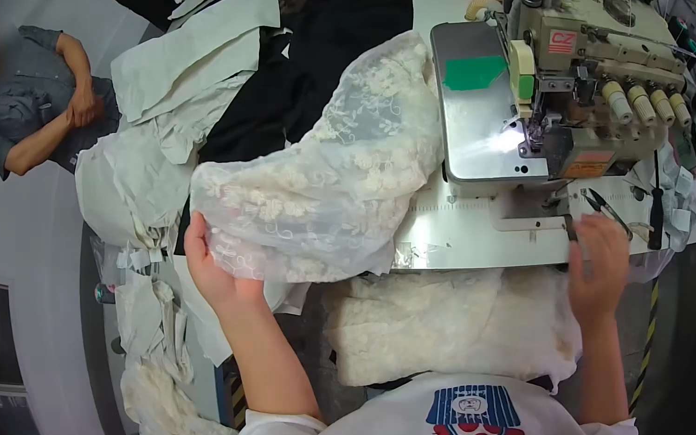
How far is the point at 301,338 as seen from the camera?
3.883 ft

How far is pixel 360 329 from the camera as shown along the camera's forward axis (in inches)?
16.81

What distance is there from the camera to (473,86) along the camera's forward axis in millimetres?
270

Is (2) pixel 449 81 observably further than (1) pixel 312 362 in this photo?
No

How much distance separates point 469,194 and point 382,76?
197mm

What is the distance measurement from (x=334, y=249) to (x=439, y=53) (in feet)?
0.85

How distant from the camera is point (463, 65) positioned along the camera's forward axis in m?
0.28

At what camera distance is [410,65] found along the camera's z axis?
1.135 ft

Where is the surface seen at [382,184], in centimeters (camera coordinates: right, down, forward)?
(3.7, -3.5, 29.9)

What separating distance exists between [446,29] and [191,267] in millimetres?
402

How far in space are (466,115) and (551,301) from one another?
33.3 cm

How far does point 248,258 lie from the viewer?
0.883 feet

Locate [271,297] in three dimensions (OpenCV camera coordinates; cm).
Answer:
(-11.9, 12.5, 42.2)

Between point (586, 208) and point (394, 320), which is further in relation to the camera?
point (394, 320)

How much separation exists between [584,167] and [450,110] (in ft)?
0.63

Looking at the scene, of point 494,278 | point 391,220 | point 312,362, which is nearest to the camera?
point 391,220

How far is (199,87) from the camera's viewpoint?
483 mm

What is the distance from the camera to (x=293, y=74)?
0.44 metres

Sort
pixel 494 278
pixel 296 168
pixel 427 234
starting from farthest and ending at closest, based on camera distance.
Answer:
pixel 494 278 > pixel 427 234 > pixel 296 168

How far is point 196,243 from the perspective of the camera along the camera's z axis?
24.6 cm

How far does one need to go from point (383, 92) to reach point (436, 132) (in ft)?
0.30

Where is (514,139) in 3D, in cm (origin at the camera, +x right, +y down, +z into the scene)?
(17.4, -7.9, 25.1)
